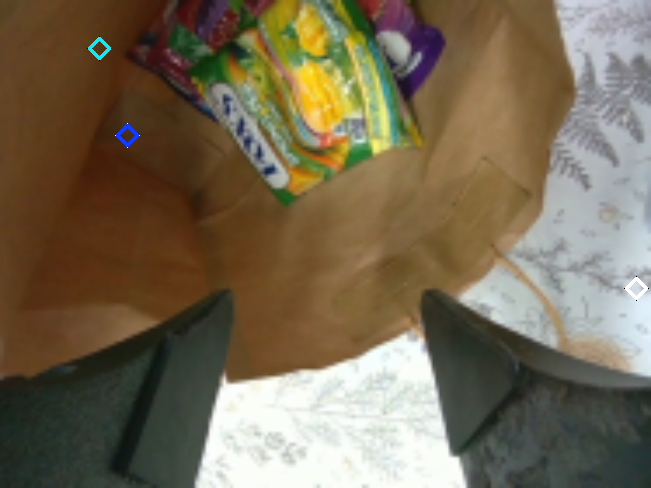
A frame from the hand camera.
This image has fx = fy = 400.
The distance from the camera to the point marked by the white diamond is 22.9 cm.
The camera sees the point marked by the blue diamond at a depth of 37.4 cm.
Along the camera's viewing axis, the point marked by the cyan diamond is 25.9 cm out.
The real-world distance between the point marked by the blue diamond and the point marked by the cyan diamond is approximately 12.4 cm.
